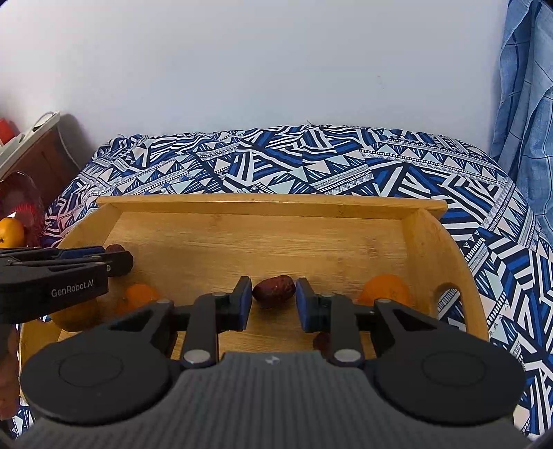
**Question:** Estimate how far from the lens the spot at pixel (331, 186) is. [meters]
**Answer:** 0.271 m

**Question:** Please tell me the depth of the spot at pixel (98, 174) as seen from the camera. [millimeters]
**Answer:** 400 mm

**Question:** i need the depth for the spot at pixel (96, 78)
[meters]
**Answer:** 0.388 m

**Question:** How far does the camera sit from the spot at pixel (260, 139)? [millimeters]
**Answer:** 384 mm

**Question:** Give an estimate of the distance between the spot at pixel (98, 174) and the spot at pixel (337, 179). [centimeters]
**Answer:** 42.2 cm

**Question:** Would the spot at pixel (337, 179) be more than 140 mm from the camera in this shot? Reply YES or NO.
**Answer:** YES

